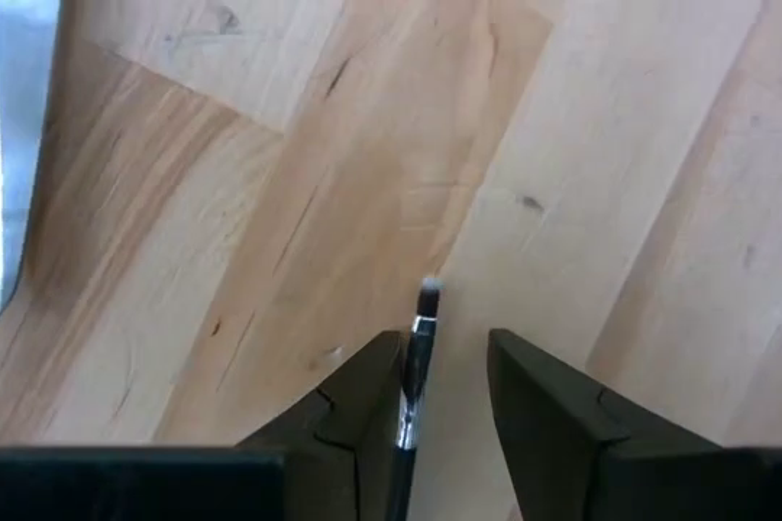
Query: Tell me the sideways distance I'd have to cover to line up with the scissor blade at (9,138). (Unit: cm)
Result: left by 7.9
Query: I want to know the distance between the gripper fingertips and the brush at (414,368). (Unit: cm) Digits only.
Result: 1.3
